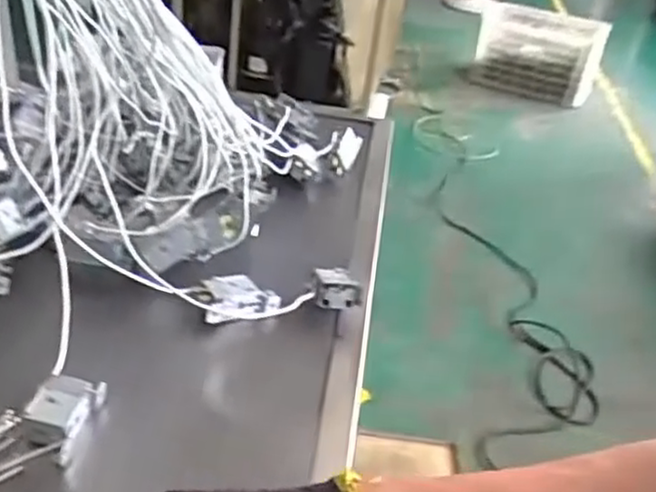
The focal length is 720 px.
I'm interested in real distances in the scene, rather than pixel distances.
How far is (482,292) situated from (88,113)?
59.05 inches

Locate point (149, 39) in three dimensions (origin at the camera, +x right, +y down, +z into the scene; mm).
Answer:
(-133, -154, 535)

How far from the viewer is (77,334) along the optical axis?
587 mm

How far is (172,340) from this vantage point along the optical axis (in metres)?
0.603

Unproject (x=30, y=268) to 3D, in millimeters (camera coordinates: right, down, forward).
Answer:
(-257, 19, 603)

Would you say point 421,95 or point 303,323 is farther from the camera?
point 421,95

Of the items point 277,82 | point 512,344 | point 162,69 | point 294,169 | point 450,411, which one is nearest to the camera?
point 162,69

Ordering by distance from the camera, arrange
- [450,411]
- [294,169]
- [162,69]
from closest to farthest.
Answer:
[162,69] < [294,169] < [450,411]

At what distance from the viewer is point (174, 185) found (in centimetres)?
70.8

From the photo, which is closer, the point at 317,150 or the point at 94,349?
the point at 94,349

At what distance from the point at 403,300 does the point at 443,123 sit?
39.46 inches

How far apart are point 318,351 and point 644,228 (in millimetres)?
2011

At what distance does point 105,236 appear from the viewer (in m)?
0.605

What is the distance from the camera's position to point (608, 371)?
1.735m

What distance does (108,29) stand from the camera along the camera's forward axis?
52.0 centimetres

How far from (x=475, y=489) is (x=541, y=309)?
161.3 cm

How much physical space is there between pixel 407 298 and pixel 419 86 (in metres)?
1.289

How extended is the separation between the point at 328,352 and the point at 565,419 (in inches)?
47.11

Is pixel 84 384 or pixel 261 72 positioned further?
pixel 261 72

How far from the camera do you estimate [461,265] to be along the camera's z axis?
2002 mm

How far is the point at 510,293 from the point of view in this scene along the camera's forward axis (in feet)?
6.496

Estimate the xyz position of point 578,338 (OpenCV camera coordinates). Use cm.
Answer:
(61.0, 22.7, 179.4)

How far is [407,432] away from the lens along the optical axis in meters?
1.567
